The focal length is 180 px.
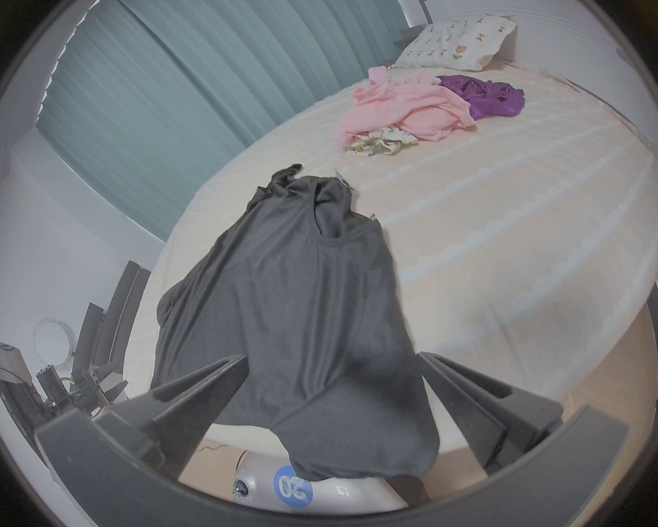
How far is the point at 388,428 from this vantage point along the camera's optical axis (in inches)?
4.21

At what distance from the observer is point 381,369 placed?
5.21 inches

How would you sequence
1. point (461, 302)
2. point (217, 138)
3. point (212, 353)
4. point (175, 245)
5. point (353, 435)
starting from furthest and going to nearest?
point (217, 138)
point (175, 245)
point (212, 353)
point (461, 302)
point (353, 435)

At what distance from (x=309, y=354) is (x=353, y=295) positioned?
0.242 ft

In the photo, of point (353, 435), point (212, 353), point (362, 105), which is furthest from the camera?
point (362, 105)

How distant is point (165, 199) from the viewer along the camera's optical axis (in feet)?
5.071

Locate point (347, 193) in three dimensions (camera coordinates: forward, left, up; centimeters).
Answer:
(25.0, -2.7, 9.9)

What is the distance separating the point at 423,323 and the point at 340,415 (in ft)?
0.349

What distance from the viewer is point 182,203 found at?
1.647 meters

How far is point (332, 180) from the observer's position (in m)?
0.275

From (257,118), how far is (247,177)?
1.029 metres

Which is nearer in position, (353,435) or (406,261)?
(353,435)

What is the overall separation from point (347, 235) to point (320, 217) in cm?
7.7

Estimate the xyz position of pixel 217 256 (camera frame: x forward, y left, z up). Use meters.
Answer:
(0.379, 0.253, 0.016)

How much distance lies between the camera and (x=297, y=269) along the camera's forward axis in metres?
0.242

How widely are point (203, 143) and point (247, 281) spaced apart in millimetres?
1703

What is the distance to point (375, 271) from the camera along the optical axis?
0.184 meters

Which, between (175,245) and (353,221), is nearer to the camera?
(353,221)

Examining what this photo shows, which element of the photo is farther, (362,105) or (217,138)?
(217,138)

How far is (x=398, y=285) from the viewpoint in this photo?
0.175 m

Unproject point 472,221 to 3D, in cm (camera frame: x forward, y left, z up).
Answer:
(16.8, -15.6, 4.6)

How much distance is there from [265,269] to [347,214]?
146 millimetres

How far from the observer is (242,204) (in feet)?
1.596
